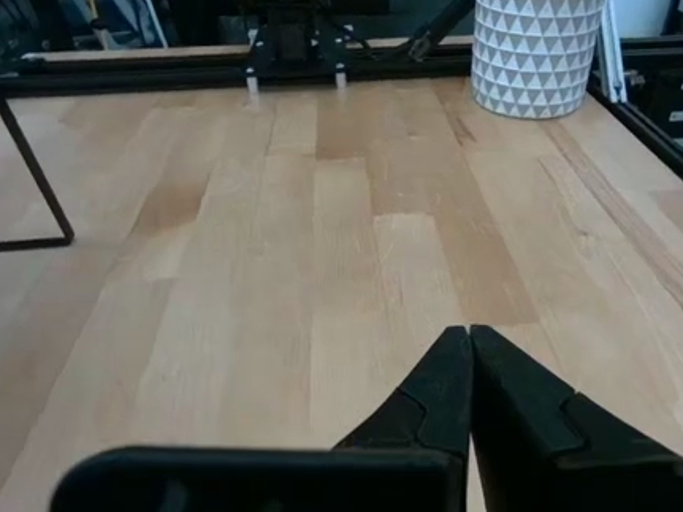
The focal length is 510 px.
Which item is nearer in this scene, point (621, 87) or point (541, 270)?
point (541, 270)

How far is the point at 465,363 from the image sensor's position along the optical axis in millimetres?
83

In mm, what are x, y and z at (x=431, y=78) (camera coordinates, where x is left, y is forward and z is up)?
(-121, 675, 237)

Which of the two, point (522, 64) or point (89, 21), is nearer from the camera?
point (522, 64)

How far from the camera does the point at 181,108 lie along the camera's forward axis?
63.3cm

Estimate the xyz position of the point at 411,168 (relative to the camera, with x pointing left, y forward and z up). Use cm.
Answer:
(-6.6, 47.9, 8.2)

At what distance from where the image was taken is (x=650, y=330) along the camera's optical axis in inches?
11.57

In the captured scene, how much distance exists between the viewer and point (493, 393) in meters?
0.074

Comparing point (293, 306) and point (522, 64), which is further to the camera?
point (522, 64)

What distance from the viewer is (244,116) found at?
601mm

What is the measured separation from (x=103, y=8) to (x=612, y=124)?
288.6cm

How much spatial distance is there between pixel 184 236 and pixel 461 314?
226 mm

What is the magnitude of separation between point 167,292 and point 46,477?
13.3 cm

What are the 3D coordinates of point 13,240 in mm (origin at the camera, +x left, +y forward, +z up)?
(253, 433, 12)

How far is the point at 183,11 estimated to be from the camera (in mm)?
995

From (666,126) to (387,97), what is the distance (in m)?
0.443

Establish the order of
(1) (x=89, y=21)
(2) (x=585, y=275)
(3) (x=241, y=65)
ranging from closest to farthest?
(2) (x=585, y=275) → (3) (x=241, y=65) → (1) (x=89, y=21)

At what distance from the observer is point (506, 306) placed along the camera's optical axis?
32.2cm

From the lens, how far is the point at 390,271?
0.362 m

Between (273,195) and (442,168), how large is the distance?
15.7 cm

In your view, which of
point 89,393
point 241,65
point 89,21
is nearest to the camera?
point 89,393

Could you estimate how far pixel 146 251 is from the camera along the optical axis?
406 mm

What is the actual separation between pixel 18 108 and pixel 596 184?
0.655 m
